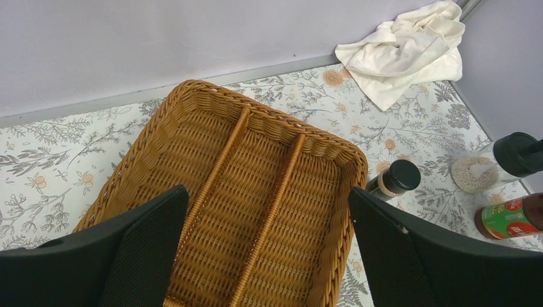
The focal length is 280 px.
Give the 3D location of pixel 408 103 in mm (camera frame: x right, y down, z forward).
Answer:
(263, -102, 530)

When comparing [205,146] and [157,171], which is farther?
[205,146]

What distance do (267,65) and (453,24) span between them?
0.379 meters

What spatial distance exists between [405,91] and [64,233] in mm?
606

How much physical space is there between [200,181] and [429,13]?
1.782ft

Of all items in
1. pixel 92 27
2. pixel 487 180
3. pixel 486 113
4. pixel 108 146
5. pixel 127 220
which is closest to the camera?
pixel 127 220

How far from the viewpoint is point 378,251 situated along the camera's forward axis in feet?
0.355

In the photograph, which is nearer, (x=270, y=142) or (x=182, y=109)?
(x=182, y=109)

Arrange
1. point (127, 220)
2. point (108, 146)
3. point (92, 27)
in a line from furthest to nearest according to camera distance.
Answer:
point (108, 146), point (92, 27), point (127, 220)

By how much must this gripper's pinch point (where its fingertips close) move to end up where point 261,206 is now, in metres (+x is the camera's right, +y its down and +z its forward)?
(-0.014, 0.053, 0.242)

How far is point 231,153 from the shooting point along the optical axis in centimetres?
39.8

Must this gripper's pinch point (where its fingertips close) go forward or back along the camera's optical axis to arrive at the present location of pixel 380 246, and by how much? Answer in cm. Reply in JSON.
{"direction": "back", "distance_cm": 4.4}

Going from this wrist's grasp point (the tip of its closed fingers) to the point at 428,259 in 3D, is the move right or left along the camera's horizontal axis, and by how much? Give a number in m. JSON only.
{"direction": "right", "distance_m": 0.044}

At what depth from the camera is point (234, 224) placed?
37.6cm

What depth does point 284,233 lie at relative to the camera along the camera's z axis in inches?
15.08

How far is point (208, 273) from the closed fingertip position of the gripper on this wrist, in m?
0.249

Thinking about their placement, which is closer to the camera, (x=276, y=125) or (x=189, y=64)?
(x=276, y=125)

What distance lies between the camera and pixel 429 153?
0.491 meters

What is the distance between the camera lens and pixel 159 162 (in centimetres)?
38.9

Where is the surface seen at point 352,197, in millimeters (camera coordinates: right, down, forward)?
(41, 21, 141)

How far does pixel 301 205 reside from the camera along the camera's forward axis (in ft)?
1.324

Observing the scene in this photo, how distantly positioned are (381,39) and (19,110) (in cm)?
61.9

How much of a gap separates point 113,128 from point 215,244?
0.232m

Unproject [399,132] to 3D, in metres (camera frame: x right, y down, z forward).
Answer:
(0.231, -0.044, 0.499)

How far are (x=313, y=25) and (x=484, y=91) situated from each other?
0.412m

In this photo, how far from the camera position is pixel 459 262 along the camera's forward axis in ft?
0.204

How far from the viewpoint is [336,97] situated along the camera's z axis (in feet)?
1.664
